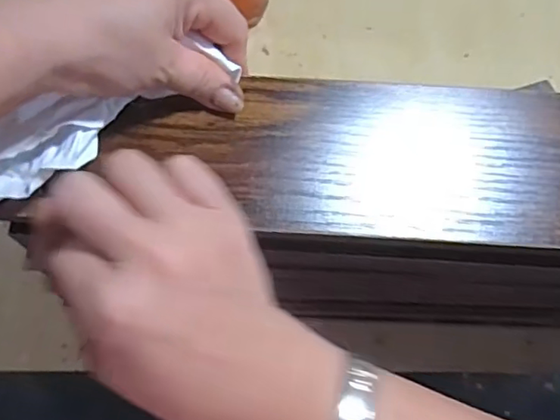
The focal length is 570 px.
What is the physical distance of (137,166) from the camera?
231 mm

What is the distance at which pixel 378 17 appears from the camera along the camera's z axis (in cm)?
59.7

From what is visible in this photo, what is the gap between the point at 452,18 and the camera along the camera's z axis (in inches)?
23.84

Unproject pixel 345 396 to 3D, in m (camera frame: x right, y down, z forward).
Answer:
(0.024, 0.074, 0.252)

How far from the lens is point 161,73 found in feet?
0.825

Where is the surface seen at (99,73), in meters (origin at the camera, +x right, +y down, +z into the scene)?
(-0.078, -0.059, 0.230)

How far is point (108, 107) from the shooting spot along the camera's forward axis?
0.266m

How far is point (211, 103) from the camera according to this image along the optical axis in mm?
288

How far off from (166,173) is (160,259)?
0.039 metres

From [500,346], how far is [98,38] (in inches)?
17.06

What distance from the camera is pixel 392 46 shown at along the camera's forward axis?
1.928 feet

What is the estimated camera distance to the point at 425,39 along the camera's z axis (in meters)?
0.595

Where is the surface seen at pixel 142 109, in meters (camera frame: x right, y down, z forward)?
(-0.072, -0.053, 0.283)

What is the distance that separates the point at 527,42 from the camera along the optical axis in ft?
1.980
